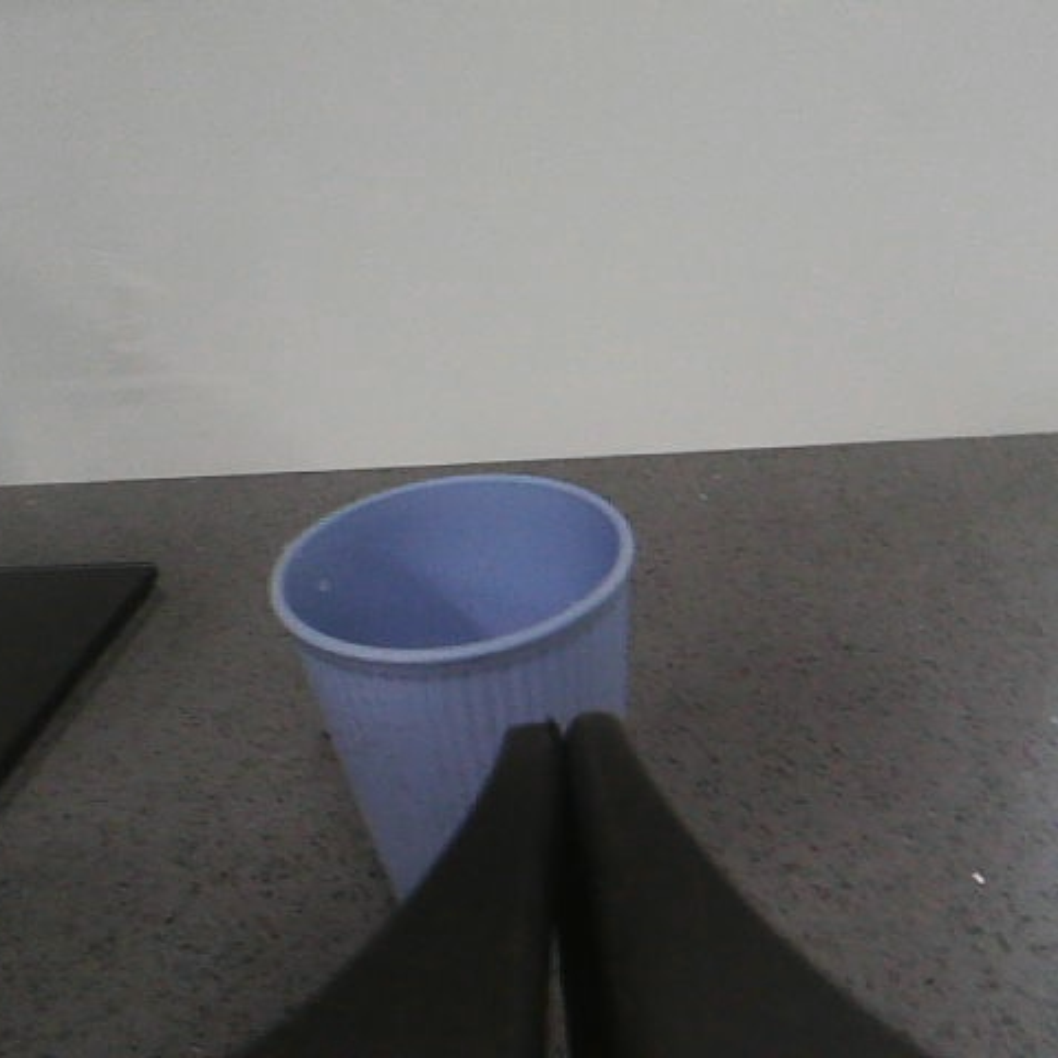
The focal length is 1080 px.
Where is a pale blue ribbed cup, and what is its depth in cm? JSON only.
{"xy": [457, 607], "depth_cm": 29.5}
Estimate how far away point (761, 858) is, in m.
0.300
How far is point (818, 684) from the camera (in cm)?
36.6
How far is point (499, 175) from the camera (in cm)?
49.7
